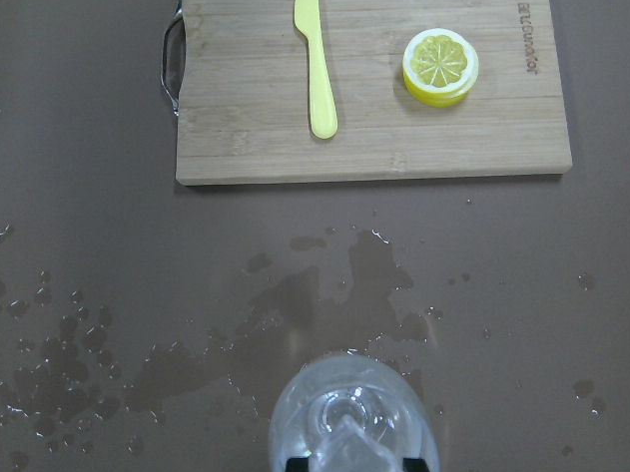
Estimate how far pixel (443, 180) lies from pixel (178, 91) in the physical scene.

About 9.8 inches

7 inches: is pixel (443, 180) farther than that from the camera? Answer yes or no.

Yes

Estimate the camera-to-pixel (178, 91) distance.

About 16.3 inches

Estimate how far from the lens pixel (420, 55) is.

About 14.9 inches

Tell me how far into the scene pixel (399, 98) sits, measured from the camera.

About 15.5 inches

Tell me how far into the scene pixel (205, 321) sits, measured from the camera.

About 14.9 inches

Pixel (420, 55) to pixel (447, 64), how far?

About 0.9 inches

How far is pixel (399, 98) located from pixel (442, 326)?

About 7.7 inches

